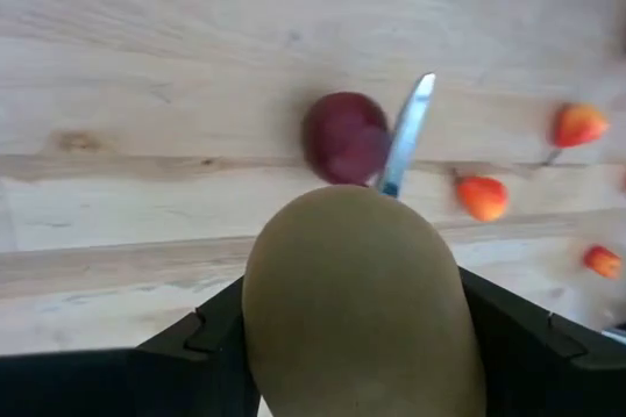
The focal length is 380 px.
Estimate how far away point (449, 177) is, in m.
0.266
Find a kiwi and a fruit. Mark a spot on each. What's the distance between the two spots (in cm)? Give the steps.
Kiwi: at (362, 343), depth ≈ 6.7 cm
Fruit: at (343, 129), depth ≈ 17.3 cm
Difference in the image plane ≈ 6.2 cm
Depth difference = 17.3 − 6.7 = 10.6 cm
Straight-line distance = √(difference in the image plane² + depth difference²) = √(6.2² + 10.6²) = 12.3 cm
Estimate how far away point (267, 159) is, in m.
0.204
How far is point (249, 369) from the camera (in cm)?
7.6
